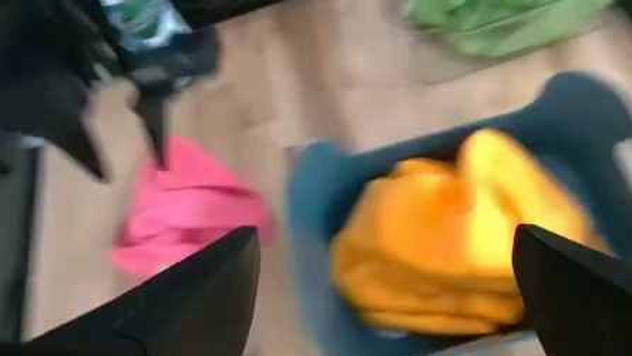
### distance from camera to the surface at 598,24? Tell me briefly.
483mm, roughly.

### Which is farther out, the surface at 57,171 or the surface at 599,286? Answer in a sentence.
My answer is the surface at 57,171.

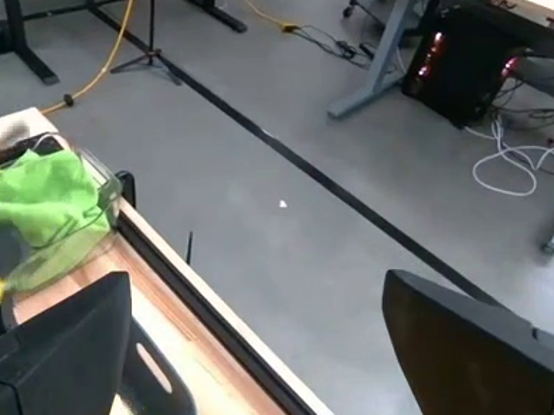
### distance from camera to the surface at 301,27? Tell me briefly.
3476mm, roughly.

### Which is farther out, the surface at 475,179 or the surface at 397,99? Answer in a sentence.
My answer is the surface at 397,99.

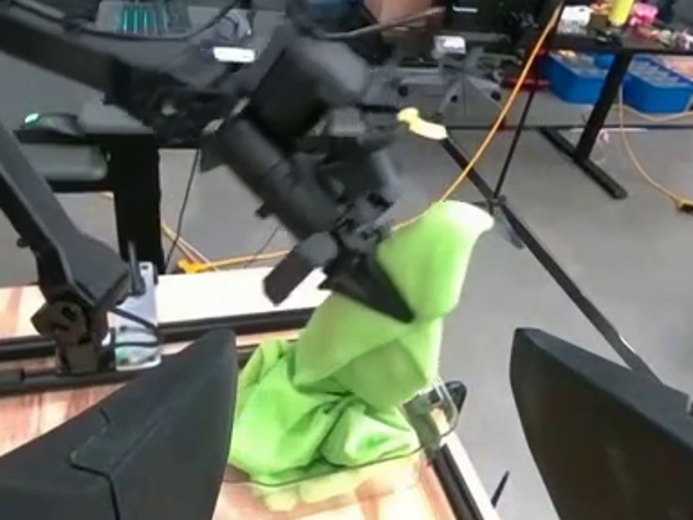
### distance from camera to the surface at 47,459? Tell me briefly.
60mm, roughly.

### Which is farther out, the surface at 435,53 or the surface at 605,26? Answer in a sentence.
My answer is the surface at 605,26.

